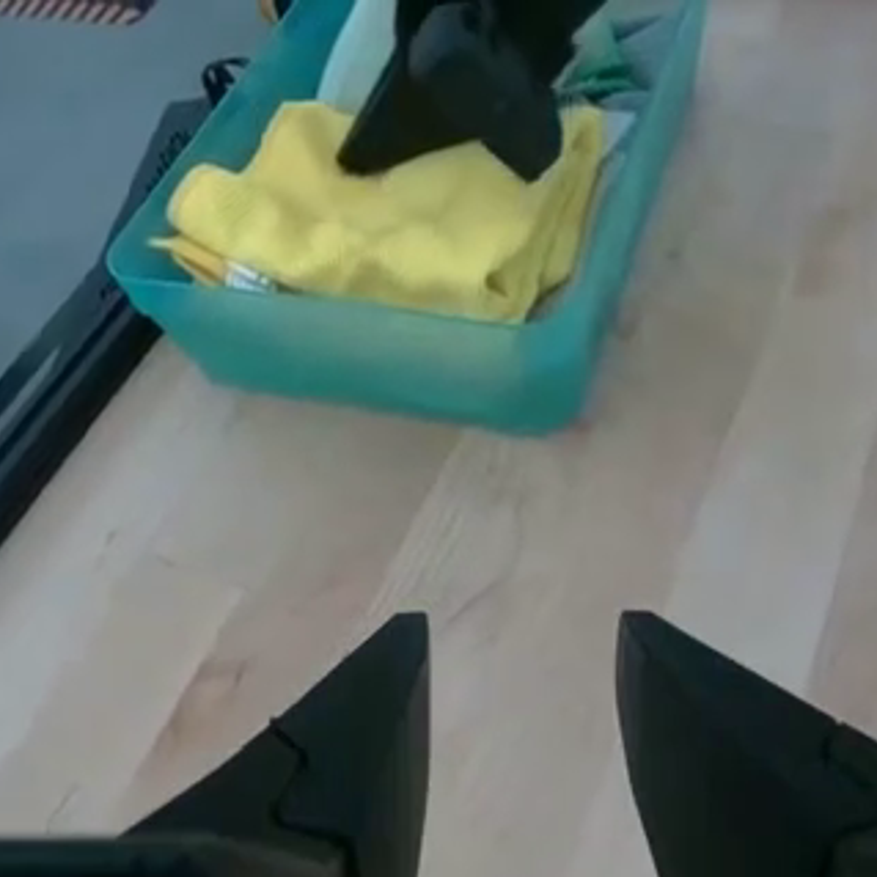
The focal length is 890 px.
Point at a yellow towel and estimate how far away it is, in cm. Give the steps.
Position in the image: (446, 237)
Endpoints: (172, 207), (587, 215)
Size in the image = √((587 − 172)² + (215 − 207)²) = 415 px
Actual size ≈ 16.1 cm
Depth = focal length × actual size ÷ size in the image = 890 × 16.1 ÷ 415 = 34.5 cm
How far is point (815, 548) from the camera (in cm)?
28.5
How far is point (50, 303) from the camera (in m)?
1.83
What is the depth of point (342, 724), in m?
0.07
